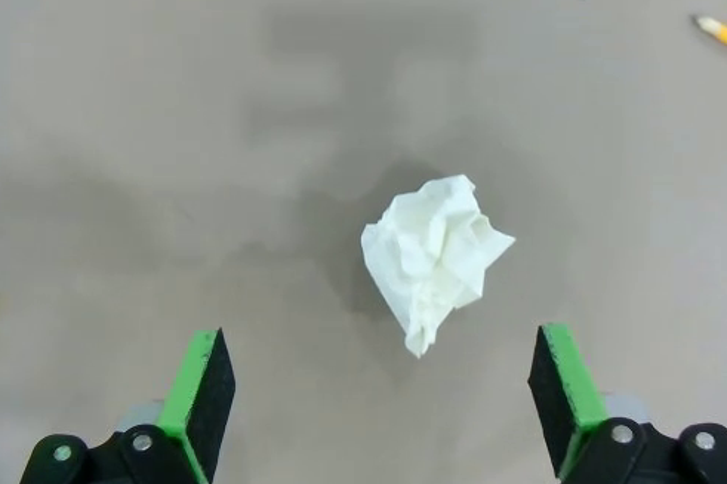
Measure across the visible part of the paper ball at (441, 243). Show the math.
Real size ≈ 4.6 cm
Opposite edges: (385, 299), (479, 206)
Size in pixels = sqrt((479 - 385)^2 + (299 - 206)^2) = 132 px
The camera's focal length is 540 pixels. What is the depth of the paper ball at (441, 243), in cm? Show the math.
Depth = focal length * real size / size in pixels = 540 * 4.6 / 132 = 18.8 cm
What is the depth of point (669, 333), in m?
0.225
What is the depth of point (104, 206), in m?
0.194
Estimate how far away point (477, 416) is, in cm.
22.0
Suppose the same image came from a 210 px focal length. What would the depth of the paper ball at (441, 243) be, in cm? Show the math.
Depth = focal length * real size / size in pixels = 210 * 4.6 / 132 = 7.3 cm
